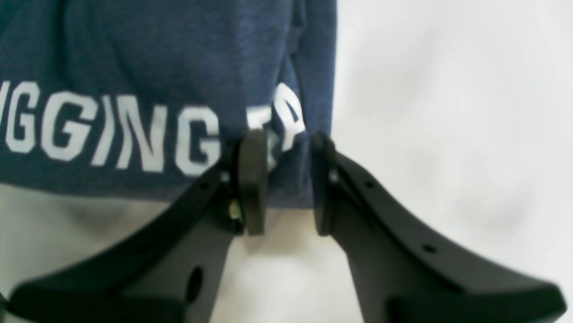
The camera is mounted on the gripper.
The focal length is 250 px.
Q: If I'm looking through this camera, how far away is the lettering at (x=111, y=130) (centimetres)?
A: Around 12.7 cm.
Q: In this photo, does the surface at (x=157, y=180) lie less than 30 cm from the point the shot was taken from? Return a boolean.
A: true
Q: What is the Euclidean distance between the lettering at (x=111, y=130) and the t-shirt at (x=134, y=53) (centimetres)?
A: Roughly 4.4 cm in a straight line.
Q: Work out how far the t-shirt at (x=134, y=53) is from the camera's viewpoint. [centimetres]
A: The camera is 13.3 cm from the t-shirt at (x=134, y=53).
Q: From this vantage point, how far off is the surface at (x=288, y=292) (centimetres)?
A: The depth is 14.0 cm.
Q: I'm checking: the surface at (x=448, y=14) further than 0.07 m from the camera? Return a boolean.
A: true
